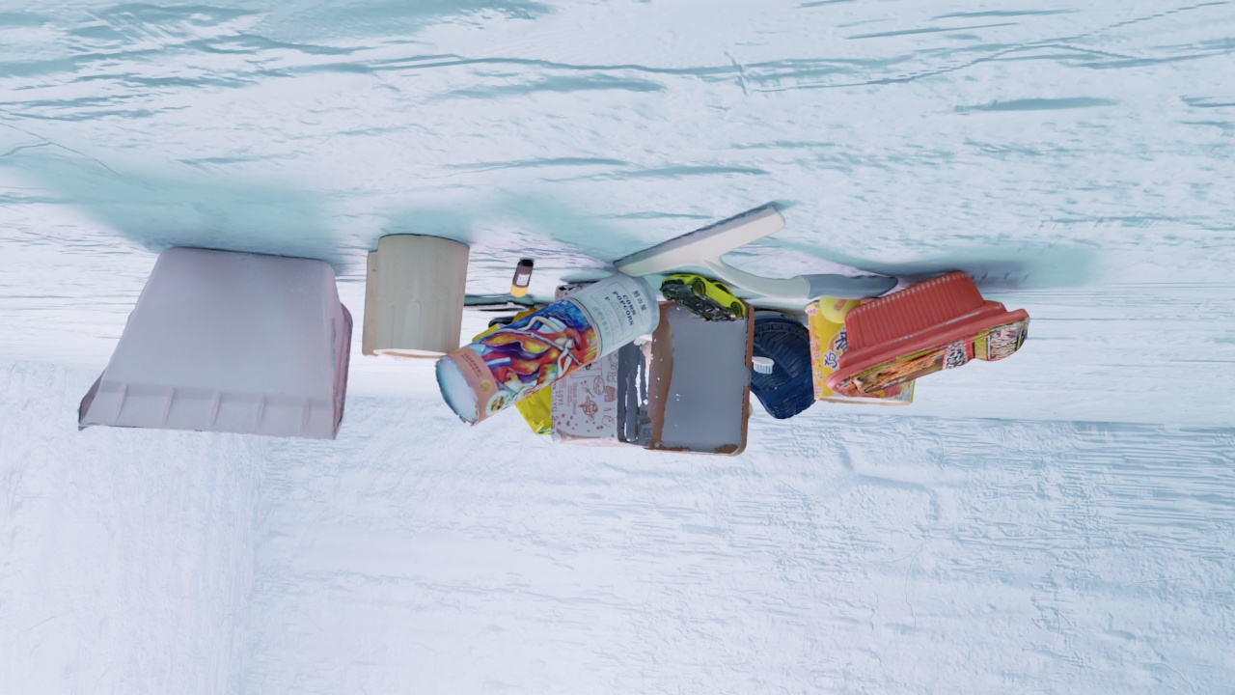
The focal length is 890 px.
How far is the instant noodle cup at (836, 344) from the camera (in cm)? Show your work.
Edges: (812, 382), (915, 382)
Real size ~ 11.7 cm
Apparent size = 915 - 812 = 103 px
Distance from the camera = focal length * real size / apparent size = 890 * 11.7 / 103 = 101.1 cm
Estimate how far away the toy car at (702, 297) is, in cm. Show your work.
Edges: (666, 276), (743, 317)
Real size ~ 9.0 cm
Apparent size = sqrt((743 - 666)**2 + (317 - 276)**2) = 87 px
Distance from the camera = focal length * real size / apparent size = 890 * 9.0 / 87 = 92.1 cm
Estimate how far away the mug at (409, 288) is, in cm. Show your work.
Edges: (412, 234), (412, 357)
Real size ~ 11.5 cm
Apparent size = 357 - 234 = 123 px
Distance from the camera = focal length * real size / apparent size = 890 * 11.5 / 123 = 83.2 cm
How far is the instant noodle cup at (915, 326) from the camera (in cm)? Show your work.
Edges: (828, 377), (1029, 322)
Real size ~ 20.1 cm
Apparent size = sqrt((1029 - 828)**2 + (377 - 322)**2) = 208 px
Distance from the camera = focal length * real size / apparent size = 890 * 20.1 / 208 = 86.0 cm
